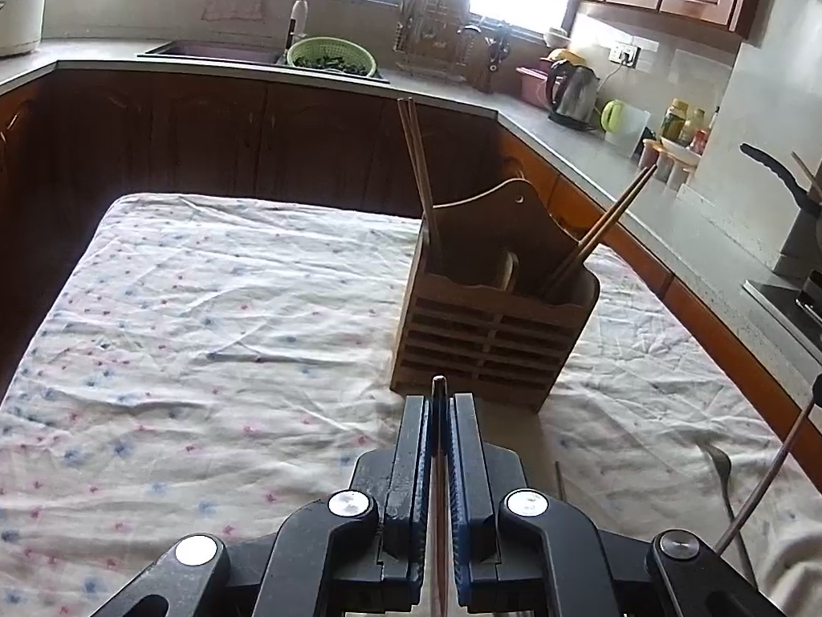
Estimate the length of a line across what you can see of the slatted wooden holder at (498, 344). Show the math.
Physical span: about 19.0 cm
Edges: (479, 395), (526, 181)
Span in pixels = sqrt((526 - 479)^2 + (395 - 181)^2) = 219 px
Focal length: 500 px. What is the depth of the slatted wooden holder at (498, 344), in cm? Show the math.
Depth = focal length * physical span / span in pixels = 500 * 19.0 / 219 = 43.4 cm
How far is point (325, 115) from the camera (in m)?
1.41
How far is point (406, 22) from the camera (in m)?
1.66
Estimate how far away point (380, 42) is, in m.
1.81
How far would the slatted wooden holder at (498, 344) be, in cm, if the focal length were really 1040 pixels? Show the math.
Depth = focal length * physical span / span in pixels = 1040 * 19.0 / 219 = 90.2 cm
